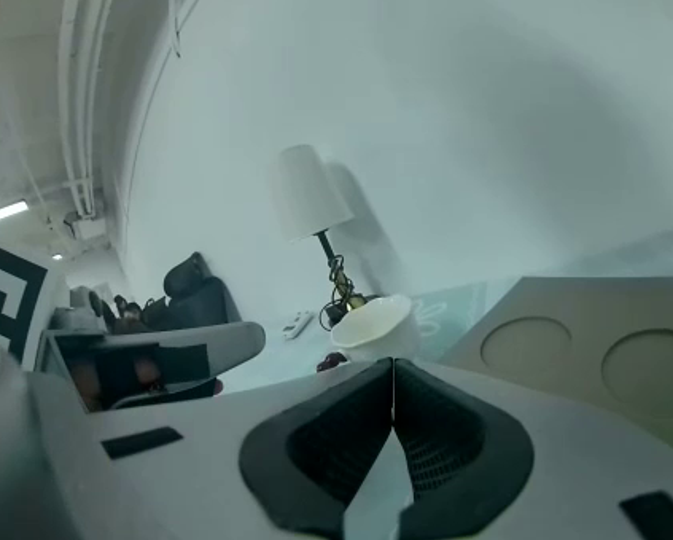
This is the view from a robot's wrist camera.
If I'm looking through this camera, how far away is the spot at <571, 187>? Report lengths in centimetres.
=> 24.7 centimetres
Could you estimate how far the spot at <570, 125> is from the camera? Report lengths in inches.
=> 8.4 inches
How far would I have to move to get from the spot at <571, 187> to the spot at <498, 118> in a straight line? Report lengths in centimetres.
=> 16.5 centimetres
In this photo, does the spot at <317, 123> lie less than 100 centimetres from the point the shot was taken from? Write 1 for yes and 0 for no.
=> 1
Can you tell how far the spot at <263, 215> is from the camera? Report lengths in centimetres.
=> 72.7 centimetres
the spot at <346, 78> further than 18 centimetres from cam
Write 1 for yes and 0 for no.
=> 1
